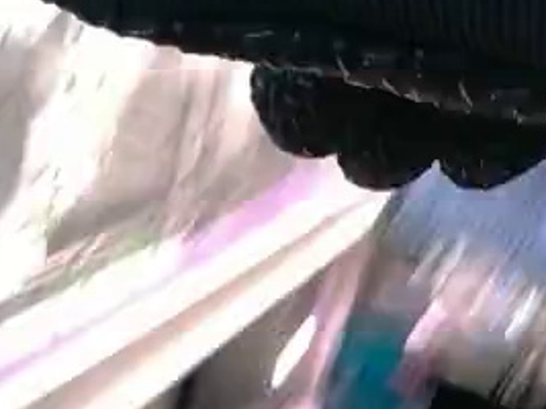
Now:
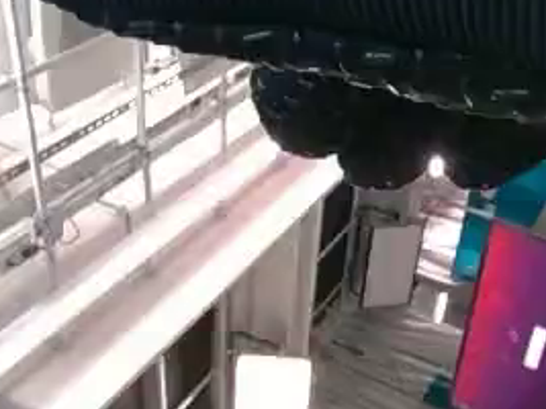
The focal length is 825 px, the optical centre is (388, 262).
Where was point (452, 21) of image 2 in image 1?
on the gripper
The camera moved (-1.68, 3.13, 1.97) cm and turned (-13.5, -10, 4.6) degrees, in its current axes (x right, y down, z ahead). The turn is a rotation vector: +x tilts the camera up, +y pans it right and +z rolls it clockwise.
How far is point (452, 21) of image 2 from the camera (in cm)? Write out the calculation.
Same point in image 1: it moves with the camera, so can't triangulate
Depth by eye ~ 6.6 cm
